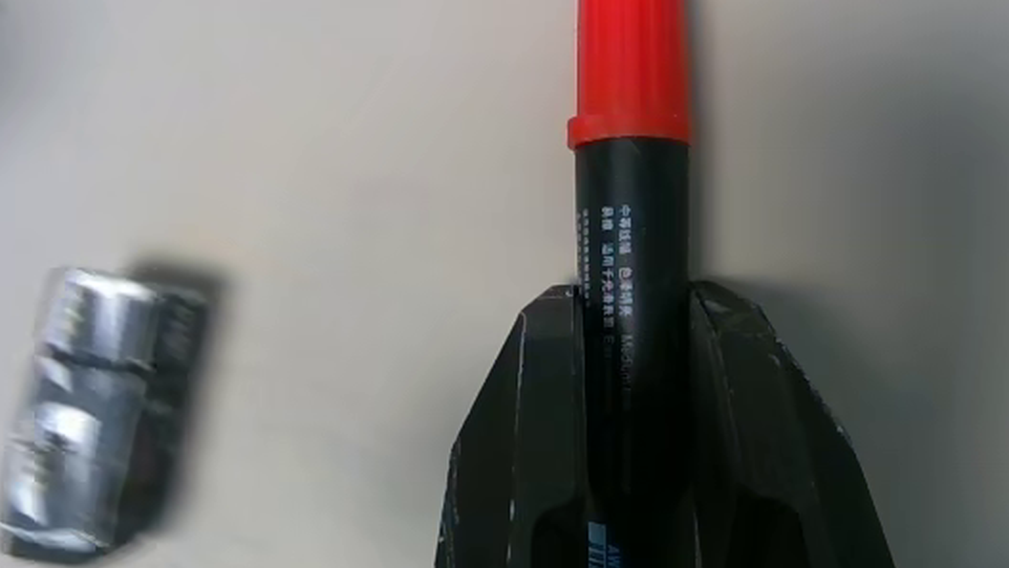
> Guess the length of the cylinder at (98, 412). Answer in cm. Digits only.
4.3
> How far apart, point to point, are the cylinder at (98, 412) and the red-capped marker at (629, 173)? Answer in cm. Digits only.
8.7
